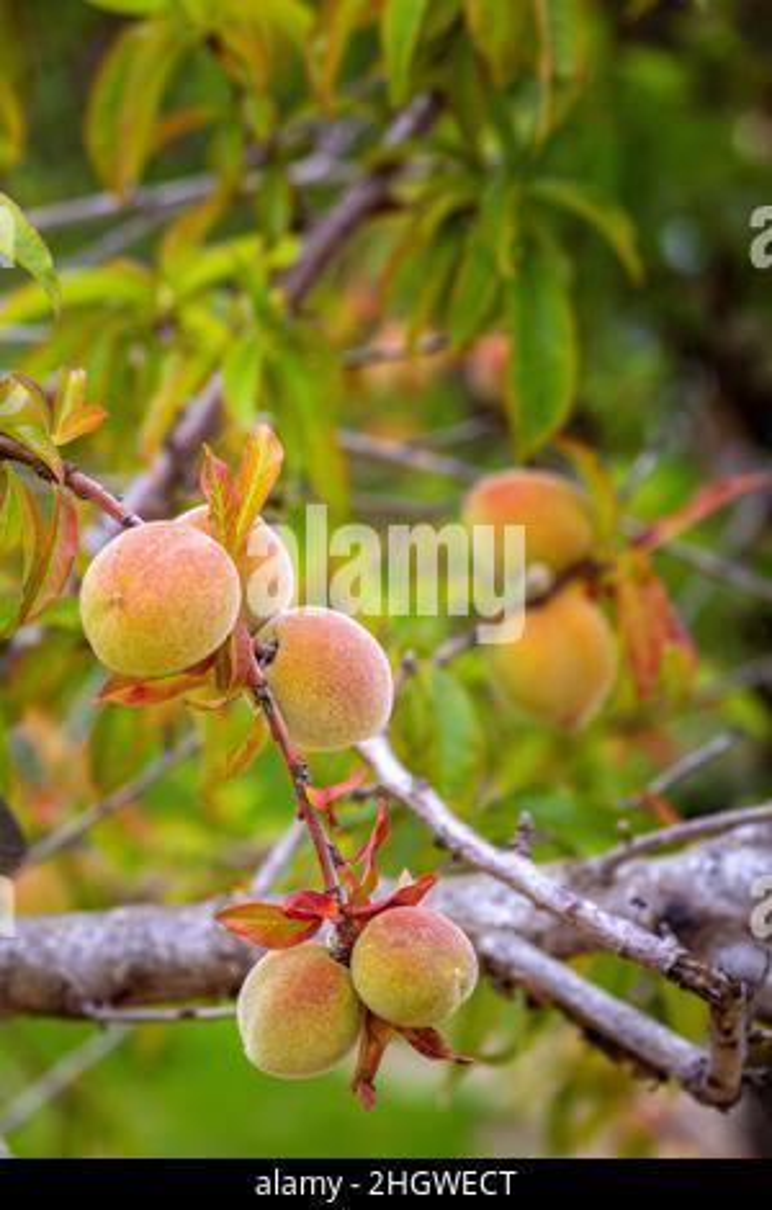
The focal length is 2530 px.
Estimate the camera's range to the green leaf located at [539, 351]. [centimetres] 103.2 cm.
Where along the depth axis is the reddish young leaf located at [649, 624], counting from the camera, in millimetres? 996 mm.
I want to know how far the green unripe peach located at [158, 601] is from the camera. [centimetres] 66.9 cm.
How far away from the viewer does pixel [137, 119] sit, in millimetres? 1036 mm.
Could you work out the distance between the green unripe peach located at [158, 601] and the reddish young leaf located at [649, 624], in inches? 14.4 in.
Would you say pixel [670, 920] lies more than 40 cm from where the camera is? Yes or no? Yes.
